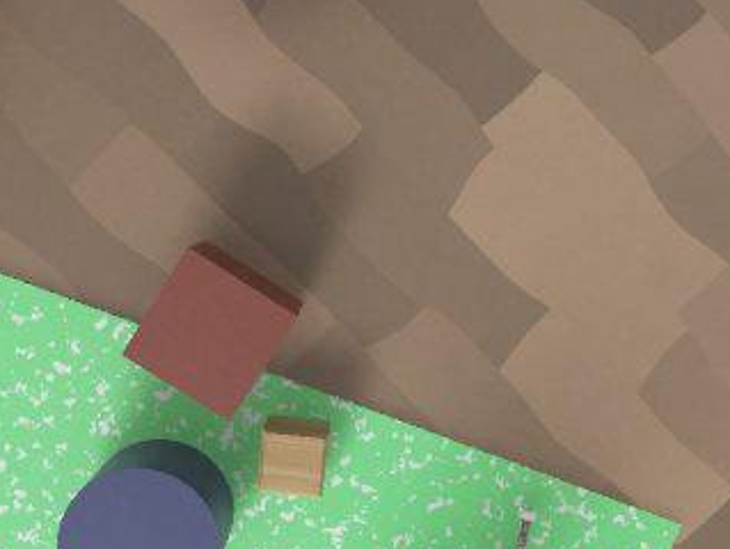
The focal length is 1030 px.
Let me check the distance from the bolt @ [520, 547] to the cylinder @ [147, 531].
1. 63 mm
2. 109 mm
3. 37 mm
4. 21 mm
2.
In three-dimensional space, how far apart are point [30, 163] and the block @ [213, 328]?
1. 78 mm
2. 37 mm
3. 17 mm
1.
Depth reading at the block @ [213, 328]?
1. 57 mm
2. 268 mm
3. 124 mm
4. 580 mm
2.
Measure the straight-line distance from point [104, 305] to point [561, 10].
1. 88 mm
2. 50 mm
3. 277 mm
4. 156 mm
4.
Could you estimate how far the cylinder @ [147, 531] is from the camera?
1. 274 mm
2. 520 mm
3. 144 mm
1.
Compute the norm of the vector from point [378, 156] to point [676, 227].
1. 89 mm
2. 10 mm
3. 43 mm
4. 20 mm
1.
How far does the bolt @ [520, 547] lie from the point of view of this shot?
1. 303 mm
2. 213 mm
1.
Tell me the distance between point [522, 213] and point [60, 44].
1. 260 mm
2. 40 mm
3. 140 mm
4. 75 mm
3.
